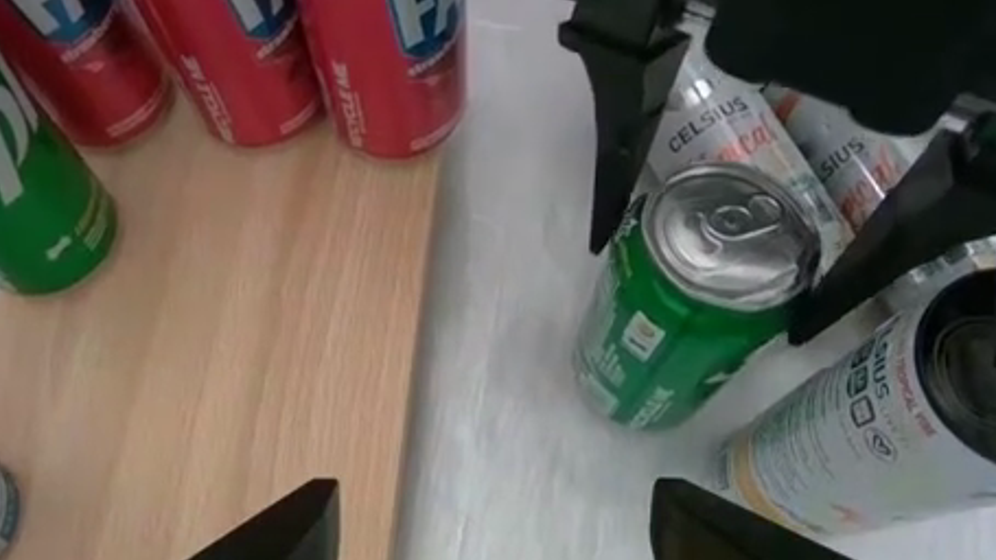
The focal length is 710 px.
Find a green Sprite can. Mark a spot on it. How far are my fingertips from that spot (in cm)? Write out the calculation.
Where the fingertips would meet: at (492, 507), depth ≈ 11.0 cm
Green Sprite can: at (714, 243), depth ≈ 21.7 cm
Forward = object depth - fingertip depth = 21.7 - 11.0 = 10.7 cm
Right of the fingertips ≈ 7.9 cm
Down from the fingertips ≈ -6.2 cm
Straight-line distance = sqrt(forward^2 + right^2 + down^2) = sqrt(10.7^2 + 7.9^2 + (-6.2)^2) = 14.7 cm
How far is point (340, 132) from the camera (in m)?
0.319
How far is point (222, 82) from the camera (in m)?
0.289
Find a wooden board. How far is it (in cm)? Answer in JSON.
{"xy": [193, 386], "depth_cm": 29.6}
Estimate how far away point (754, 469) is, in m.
0.271
